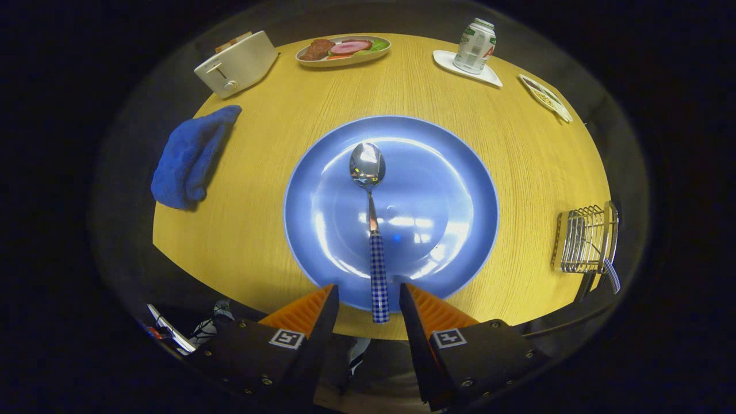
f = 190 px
What's the range from the camera to the round wooden table at 259,230? Give it in centimeters. No need to be exact.
20 cm.
I'd like the distance from the camera to point 411,229. Give it in centimeters. No need to be exact.
18 cm.
Checking: how far is the blue plate at 460,172 from my camera right now? Give it in centimeters. No need to be exact.
18 cm.
Could you work out the distance between the round wooden table at 259,230 and the blue plate at 460,172? Give it in centimeters. No need to be exact.
24 cm.
